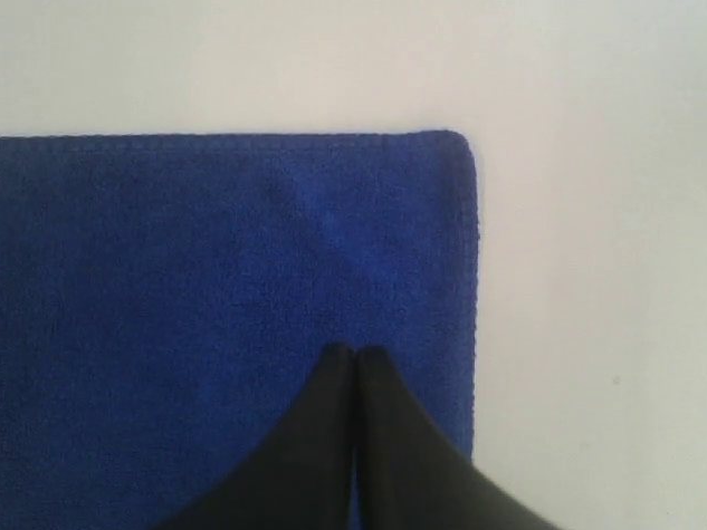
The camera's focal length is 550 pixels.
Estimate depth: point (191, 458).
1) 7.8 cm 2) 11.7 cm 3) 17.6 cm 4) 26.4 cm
3)
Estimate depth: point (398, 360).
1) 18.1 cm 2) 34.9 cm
1)
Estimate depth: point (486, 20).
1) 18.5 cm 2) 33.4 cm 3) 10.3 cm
1)
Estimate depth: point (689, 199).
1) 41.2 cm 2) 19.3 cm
2)
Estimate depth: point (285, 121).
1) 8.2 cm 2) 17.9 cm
2)
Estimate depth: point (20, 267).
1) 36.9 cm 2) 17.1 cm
2)
